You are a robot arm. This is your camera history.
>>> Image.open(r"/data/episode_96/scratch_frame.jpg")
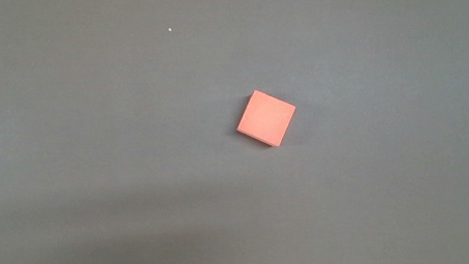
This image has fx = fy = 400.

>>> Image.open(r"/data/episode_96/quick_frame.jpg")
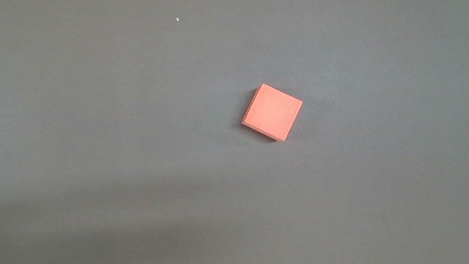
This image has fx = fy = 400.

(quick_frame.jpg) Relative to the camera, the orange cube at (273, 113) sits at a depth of 55.2 cm.
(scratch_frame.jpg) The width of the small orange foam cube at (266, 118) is 6.6 cm.
